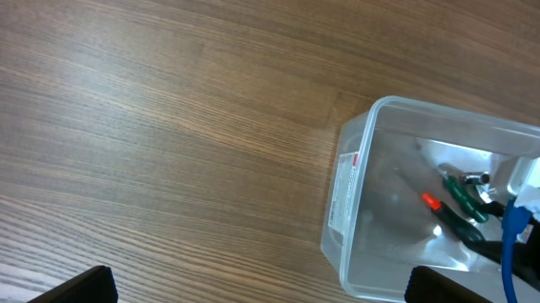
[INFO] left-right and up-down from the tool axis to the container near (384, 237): Right: 0.149m; down: 0.169m
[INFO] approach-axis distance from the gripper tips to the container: 0.238m
